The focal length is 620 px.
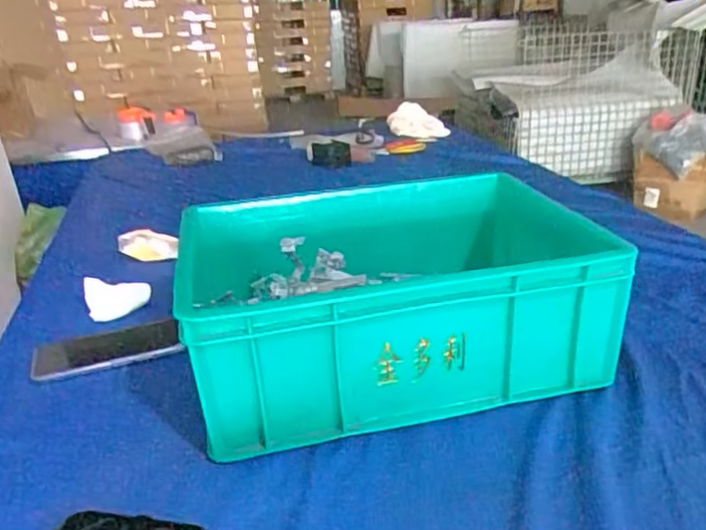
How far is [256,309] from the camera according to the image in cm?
47.9

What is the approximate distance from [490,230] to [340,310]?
0.366 metres

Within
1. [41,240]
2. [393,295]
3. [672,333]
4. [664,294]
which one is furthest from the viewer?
[41,240]

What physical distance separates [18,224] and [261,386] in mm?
1203

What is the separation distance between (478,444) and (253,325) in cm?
22.3

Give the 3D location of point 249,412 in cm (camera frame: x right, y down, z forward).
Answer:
(-8.8, 12.7, 53.1)

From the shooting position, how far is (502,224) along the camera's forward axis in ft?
2.617

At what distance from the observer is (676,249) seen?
92.9 cm

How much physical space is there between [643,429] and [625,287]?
0.425ft

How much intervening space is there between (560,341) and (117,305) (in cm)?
56.0

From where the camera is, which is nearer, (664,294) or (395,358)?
(395,358)

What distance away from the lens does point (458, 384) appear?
56.8 cm

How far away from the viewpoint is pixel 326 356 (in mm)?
523

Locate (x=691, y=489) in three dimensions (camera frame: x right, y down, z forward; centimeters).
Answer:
(27.0, 17.9, 46.9)

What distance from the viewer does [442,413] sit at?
57.3 centimetres

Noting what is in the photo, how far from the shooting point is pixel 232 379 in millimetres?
514

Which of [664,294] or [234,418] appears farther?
[664,294]

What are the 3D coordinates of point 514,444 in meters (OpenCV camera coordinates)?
(0.142, 0.158, 0.530)

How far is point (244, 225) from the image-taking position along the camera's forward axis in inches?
29.57

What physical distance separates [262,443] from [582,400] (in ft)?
1.007

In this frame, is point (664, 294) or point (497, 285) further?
point (664, 294)

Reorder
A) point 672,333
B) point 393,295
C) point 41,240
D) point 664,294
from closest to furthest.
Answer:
point 393,295 → point 672,333 → point 664,294 → point 41,240

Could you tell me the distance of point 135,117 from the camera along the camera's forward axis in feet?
6.336
